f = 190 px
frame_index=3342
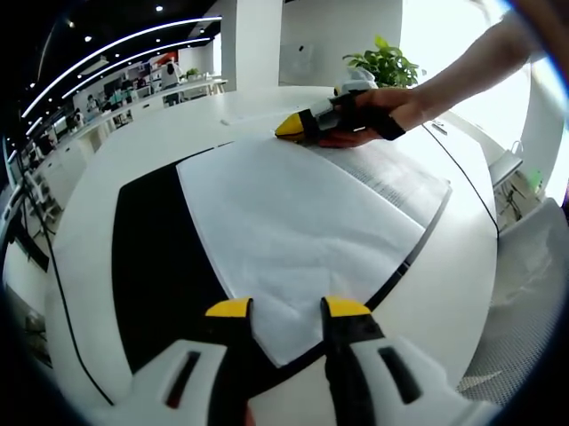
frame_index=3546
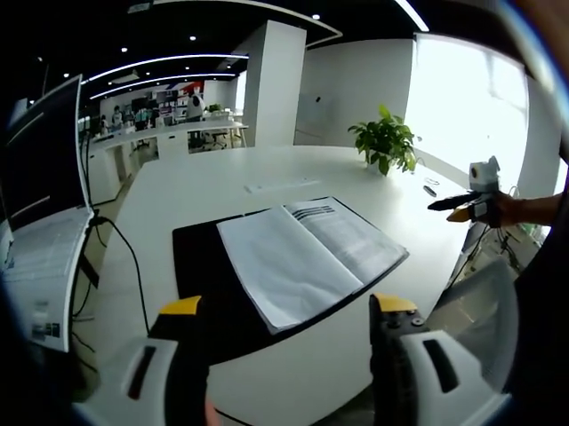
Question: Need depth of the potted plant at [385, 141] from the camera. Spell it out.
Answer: eighty centimetres

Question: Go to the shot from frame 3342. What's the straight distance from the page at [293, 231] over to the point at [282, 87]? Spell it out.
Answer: one hundred seven centimetres

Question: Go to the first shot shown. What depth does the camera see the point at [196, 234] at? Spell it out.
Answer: sixteen centimetres

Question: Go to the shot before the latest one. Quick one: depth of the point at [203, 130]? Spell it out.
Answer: thirty-seven centimetres

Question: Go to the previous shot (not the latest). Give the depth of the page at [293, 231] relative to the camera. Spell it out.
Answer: seventeen centimetres

